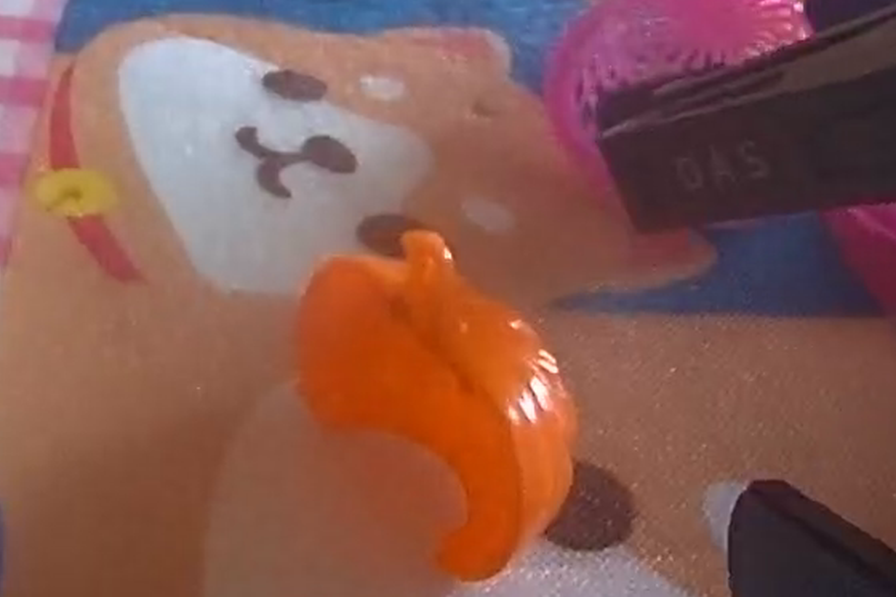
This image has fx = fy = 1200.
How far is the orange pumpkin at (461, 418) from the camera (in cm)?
19.4
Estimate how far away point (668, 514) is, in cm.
20.6
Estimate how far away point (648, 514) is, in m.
0.205
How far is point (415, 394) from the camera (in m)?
0.187
